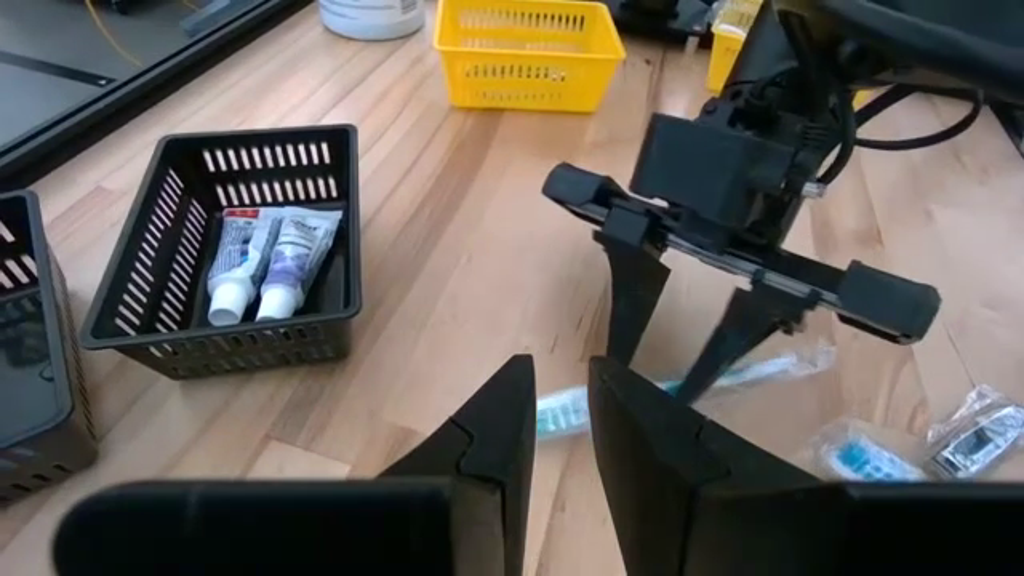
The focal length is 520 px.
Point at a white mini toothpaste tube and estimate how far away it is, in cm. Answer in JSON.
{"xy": [247, 234], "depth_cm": 31.1}
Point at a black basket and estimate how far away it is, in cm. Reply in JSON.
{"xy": [221, 170], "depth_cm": 32.1}
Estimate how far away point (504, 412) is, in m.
0.08
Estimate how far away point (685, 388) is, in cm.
24.6
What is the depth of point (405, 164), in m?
0.39
